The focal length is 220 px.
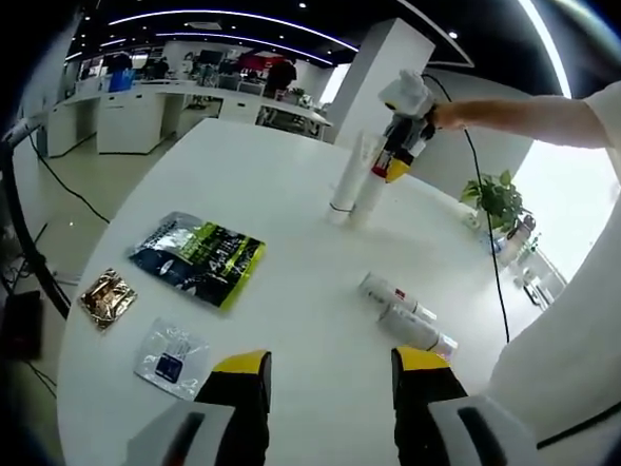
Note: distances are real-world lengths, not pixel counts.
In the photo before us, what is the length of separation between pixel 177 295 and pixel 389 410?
0.25m

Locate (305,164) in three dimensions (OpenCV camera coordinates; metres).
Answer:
(-0.018, -0.207, 0.659)

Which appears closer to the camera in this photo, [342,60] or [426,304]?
[426,304]

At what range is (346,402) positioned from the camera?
163 millimetres

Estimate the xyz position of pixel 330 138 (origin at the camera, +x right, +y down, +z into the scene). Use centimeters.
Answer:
(24.7, -126.1, 277.6)

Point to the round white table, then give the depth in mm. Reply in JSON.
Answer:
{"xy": [276, 183], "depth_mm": 480}

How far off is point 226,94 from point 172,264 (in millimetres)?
2551

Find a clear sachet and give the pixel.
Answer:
(170, 351)

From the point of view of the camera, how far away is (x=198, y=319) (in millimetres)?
187

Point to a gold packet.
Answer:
[105, 299]

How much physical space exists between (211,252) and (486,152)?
9.694ft

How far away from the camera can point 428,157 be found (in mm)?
2710

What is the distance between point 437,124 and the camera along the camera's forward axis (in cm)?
29.8

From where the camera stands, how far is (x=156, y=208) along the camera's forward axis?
11.41 inches

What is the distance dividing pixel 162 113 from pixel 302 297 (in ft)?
9.62

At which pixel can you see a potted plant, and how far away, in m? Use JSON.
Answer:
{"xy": [496, 198], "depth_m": 0.795}

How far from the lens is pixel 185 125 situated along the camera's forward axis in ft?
9.81

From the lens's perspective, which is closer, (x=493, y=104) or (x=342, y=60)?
(x=493, y=104)

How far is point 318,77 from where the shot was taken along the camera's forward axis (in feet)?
16.40

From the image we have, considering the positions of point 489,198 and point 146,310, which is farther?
point 489,198

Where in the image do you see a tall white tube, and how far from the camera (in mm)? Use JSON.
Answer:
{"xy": [367, 196], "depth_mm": 401}

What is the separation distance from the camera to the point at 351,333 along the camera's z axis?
0.23 metres
